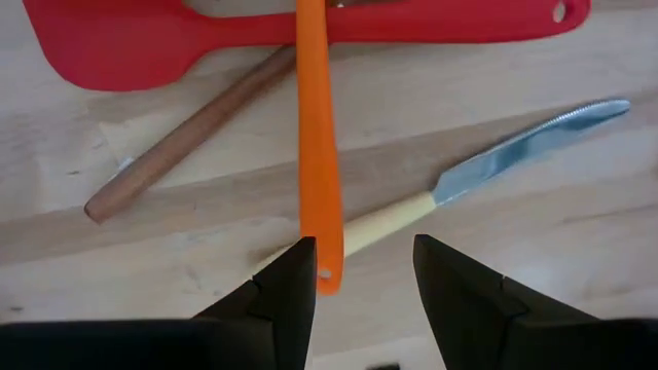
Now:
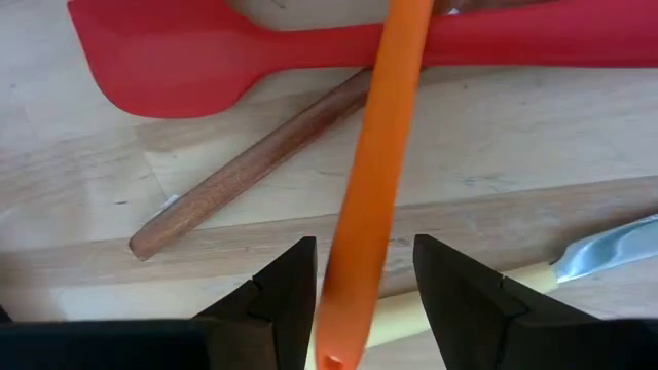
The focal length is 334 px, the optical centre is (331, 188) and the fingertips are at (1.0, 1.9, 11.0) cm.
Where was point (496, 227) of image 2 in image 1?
[389, 167]
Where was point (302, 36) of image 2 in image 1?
[231, 22]
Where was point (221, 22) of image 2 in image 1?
[167, 10]
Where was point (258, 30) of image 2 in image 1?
[199, 16]
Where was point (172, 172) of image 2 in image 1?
[124, 140]
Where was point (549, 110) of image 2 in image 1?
[415, 77]
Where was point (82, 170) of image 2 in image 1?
[33, 144]
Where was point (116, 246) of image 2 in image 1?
[72, 214]
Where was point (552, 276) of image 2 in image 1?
[432, 201]
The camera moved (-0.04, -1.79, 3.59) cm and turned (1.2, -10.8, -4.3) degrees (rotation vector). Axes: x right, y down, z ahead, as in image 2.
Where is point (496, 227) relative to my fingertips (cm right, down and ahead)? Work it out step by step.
Same point in image 1: (389, 167)
Lens distortion: small
Without the rotation = (389, 167) rotated by (-1.2, 10.8, 4.3) degrees = (458, 180)
Parallax in y = 180 - 227 = -47 px
Pixels from centre = 180 - 188 = -8 px
Depth = (focal length × move down - pixels from centre × move ahead) / parallax = (334 × (-1.79) - (-8) × 3.59) / (-47) = (-597.86 - (-28.72)) / (-47) = -569.14 / (-47) = 12.1 cm
Right of the camera = (x - centre x) × depth / focal length = (496 - 331) × 12.1 / 334 = 6.0 cm
Down from the camera = (y - centre y) × depth / focal length = (227 - 188) × 12.1 / 334 = 1.4 cm
Offset = (right, down, depth) - fingertips = (6.0, 1.4, 12.1) - (1.0, 1.9, 11.0) = (5.0, -0.5, 1.1) cm
Between the fingers? maybe
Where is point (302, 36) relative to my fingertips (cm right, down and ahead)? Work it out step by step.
Same point in image 1: (231, 22)
Lens distortion: small
Without the rotation = (231, 22) rotated by (-1.2, 10.8, 4.3) degrees = (309, 32)
Parallax in x = 309 - 302 = 7 px, too small to triangulate
Depth by eye ≈ 9.5 cm
Right of the camera = (x - centre x) × depth / focal length = (302 - 331) × 9.5 / 334 = -0.8 cm
Down from the camera = (y - centre y) × depth / focal length = (36 - 188) × 9.5 / 334 = -4.3 cm
Offset = (right, down, depth) - fingertips = (-0.8, -4.3, 9.5) - (1.0, 1.9, 11.0) = (-1.8, -6.2, -1.5) cm
Between the fingers? no
